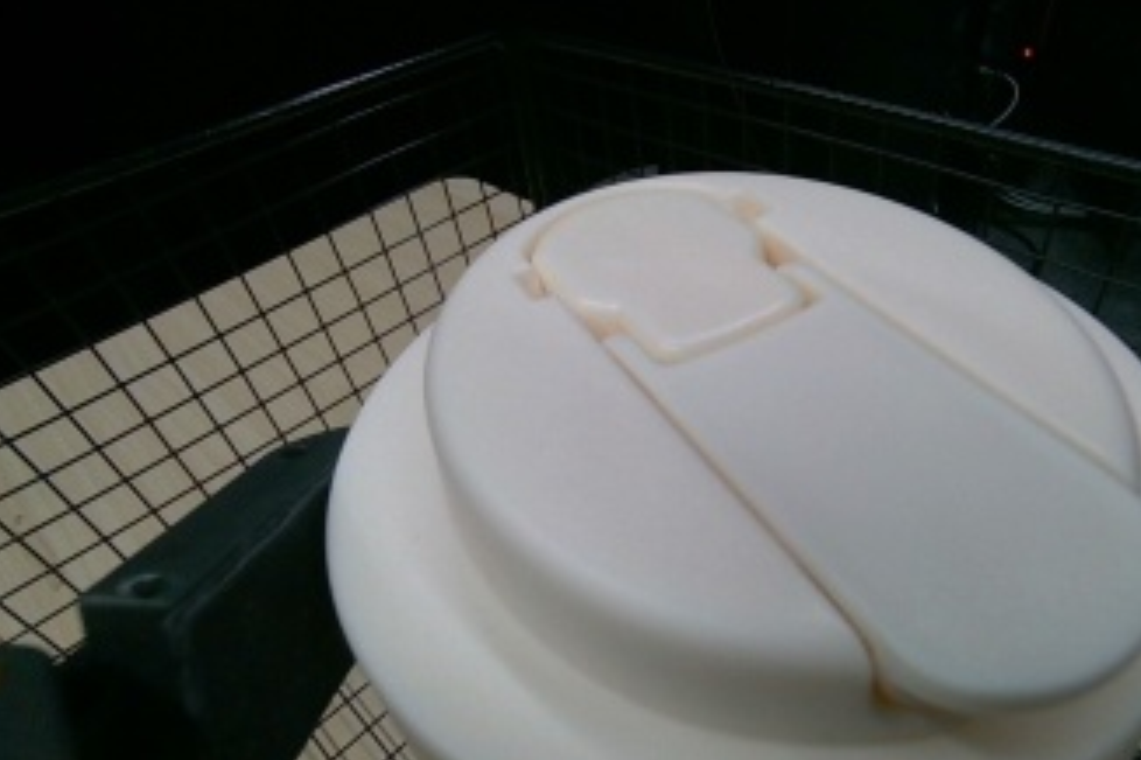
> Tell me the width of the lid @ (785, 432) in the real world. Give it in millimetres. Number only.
58
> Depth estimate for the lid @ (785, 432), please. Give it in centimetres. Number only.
6.2
